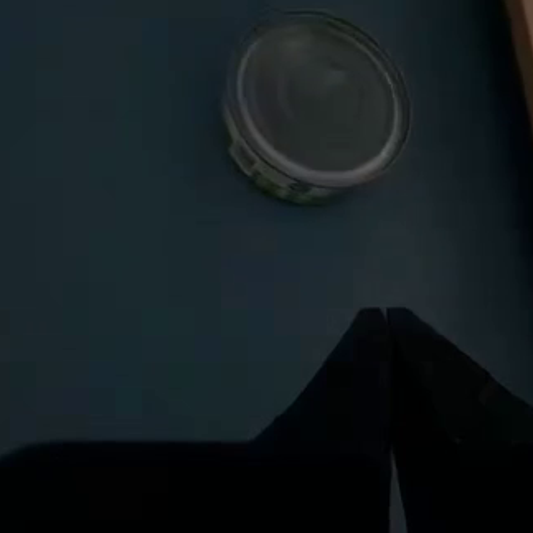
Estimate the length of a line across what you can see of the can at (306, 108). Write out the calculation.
Physical span ≈ 8.5 cm
Edges: (223, 108), (408, 108)
Span in the image = 408 - 223 = 185 px
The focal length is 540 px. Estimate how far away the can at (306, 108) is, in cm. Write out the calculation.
Distance from the camera = focal length × physical span / span in the image = 540 × 8.5 / 185 = 24.8 cm
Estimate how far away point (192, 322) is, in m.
0.229
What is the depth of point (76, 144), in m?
0.230
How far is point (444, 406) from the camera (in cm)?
6.5
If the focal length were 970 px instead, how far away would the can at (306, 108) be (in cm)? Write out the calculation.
Distance from the camera = focal length × physical span / span in the image = 970 × 8.5 / 185 = 44.6 cm
